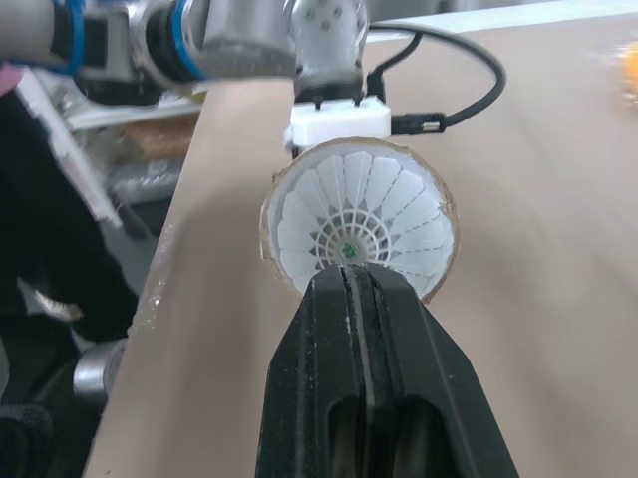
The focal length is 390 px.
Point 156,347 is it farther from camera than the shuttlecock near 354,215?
Yes

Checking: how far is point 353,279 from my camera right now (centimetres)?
7.8 cm

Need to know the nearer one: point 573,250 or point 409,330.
Point 409,330

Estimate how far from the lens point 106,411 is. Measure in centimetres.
25.1 cm

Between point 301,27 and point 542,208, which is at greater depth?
Point 542,208

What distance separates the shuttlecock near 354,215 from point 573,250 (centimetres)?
20.7 cm

